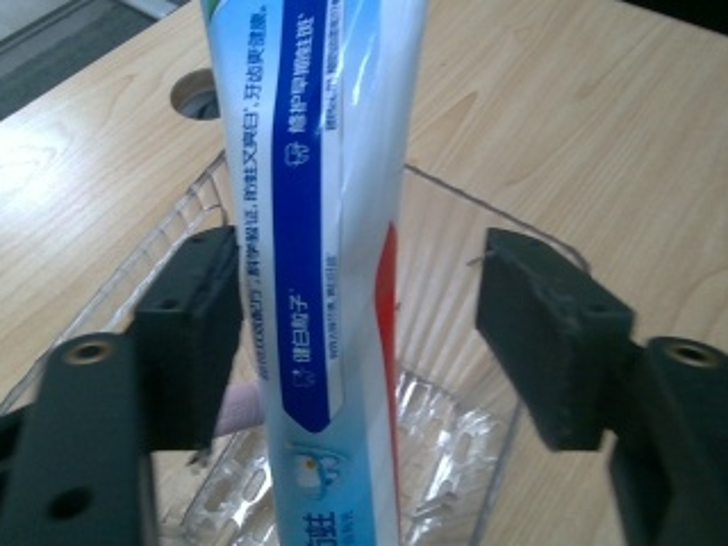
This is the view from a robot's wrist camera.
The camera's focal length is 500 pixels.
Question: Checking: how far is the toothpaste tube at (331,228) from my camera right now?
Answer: approx. 10.5 centimeters

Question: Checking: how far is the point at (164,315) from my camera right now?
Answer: approx. 7.4 centimeters

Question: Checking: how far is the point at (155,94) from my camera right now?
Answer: approx. 29.6 centimeters

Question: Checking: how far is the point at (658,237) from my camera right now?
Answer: approx. 25.6 centimeters

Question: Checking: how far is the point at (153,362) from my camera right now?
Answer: approx. 7.5 centimeters

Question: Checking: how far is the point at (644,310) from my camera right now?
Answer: approx. 23.4 centimeters

